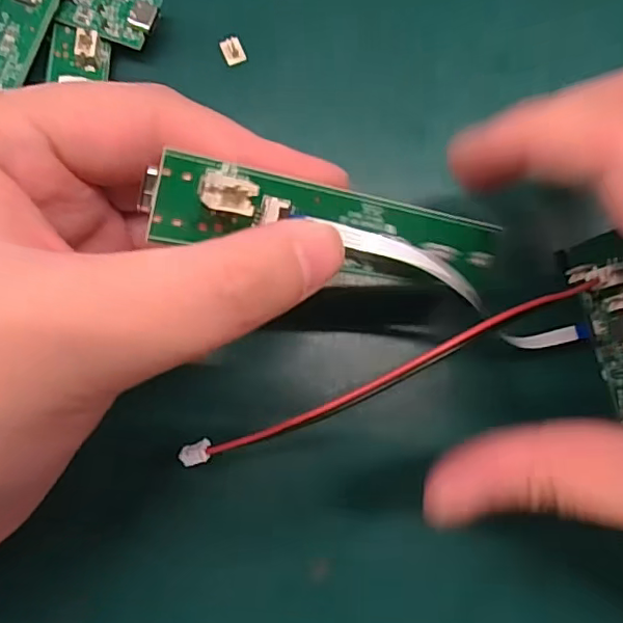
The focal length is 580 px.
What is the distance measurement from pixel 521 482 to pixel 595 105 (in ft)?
0.254

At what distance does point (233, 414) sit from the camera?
6.92 inches

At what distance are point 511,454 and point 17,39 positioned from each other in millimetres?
176

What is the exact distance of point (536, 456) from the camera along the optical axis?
124 millimetres

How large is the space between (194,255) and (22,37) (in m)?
0.120

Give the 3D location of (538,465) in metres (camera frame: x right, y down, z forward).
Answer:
(0.048, 0.033, 0.124)

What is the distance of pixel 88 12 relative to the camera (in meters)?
0.174

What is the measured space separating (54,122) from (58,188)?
0.012 meters

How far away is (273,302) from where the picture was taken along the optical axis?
10.5cm

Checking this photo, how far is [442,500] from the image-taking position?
12.6 cm

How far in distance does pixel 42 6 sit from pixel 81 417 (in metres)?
0.135

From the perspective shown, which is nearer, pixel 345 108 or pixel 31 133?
pixel 31 133

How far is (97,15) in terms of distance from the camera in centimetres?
17.4

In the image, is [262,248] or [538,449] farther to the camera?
[538,449]

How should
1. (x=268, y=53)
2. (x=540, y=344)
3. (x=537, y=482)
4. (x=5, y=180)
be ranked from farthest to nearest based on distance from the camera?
(x=268, y=53)
(x=540, y=344)
(x=537, y=482)
(x=5, y=180)

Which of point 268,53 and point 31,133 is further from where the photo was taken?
point 268,53

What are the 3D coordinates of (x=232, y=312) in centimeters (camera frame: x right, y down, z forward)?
(-1.3, 0.0, 9.7)

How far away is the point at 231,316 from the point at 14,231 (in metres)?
0.040

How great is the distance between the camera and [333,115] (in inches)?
7.30

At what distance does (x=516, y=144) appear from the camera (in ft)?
0.395

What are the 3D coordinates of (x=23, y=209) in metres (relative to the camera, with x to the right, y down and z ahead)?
(-0.051, -0.018, 0.103)

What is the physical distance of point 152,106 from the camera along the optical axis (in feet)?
0.377

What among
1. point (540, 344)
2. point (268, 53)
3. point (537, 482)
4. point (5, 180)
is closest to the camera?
point (5, 180)
